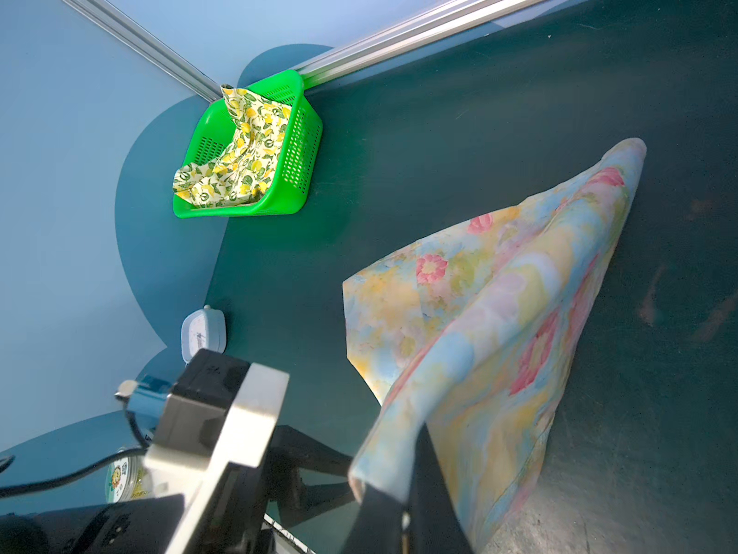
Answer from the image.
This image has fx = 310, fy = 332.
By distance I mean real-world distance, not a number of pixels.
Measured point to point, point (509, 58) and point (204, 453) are 20.9 in apart.
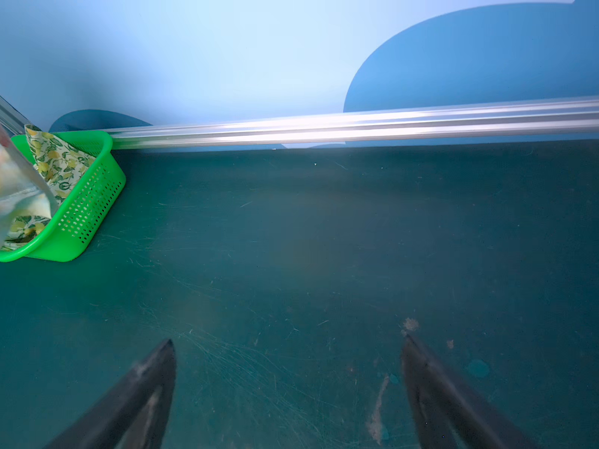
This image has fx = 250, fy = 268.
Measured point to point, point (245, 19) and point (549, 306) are 19.0 in apart.
